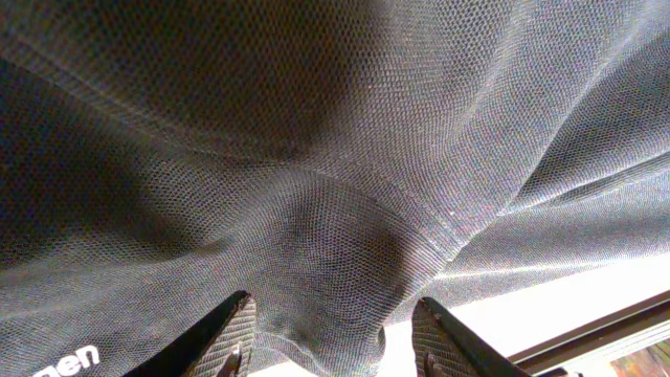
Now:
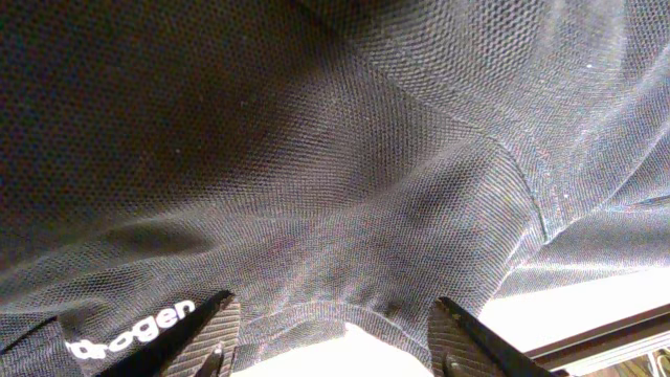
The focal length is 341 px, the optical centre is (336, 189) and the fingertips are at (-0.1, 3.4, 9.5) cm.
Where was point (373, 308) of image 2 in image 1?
[287, 336]
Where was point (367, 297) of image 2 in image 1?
[280, 326]
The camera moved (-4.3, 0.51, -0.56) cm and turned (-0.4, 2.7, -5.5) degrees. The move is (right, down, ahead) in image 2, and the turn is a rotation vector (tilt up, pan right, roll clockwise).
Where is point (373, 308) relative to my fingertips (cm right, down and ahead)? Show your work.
In image 1: (287, 336)
Lens distortion: small
Without the rotation = (287, 336) rotated by (0.4, -2.7, 5.5) degrees = (257, 328)
Shift in x = 257 - 373 = -116 px
Pixels from centre = 257 - 336 = -79 px
Depth = (focal length × move right - pixels from centre × move ahead) / shift = (341 × (-4.3) - (-79) × (-0.56)) / (-116) = (-1466.3 - 44.24) / (-116) = -1510.54 / (-116) = 13.0 cm
Right of the camera = (x - centre x) × depth / focal length = (373 - 336) × 13.0 / 341 = 1.4 cm
Down from the camera = (y - centre y) × depth / focal length = (308 - 189) × 13.0 / 341 = 4.5 cm
Offset = (right, down, depth) - fingertips = (1.4, 4.5, 13.0) - (-0.1, 3.4, 9.5) = (1.5, 1.1, 3.5) cm
Between the fingers? no
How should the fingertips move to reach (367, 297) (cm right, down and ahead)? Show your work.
In image 1: (280, 326)
Lens distortion: small
Without the rotation = (280, 326) rotated by (0.4, -2.7, 5.5) degrees = (251, 318)
Shift in x = 251 - 367 = -116 px
Pixels from centre = 251 - 336 = -85 px
Depth = (focal length × move right - pixels from centre × move ahead) / shift = (341 × (-4.3) - (-85) × (-0.56)) / (-116) = (-1466.3 - 47.6) / (-116) = -1513.9 / (-116) = 13.1 cm
Right of the camera = (x - centre x) × depth / focal length = (367 - 336) × 13.1 / 341 = 1.2 cm
Down from the camera = (y - centre y) × depth / focal length = (297 - 189) × 13.1 / 341 = 4.1 cm
Offset = (right, down, depth) - fingertips = (1.2, 4.1, 13.1) - (-0.1, 3.4, 9.5) = (1.3, 0.7, 3.6) cm
Between the fingers? no
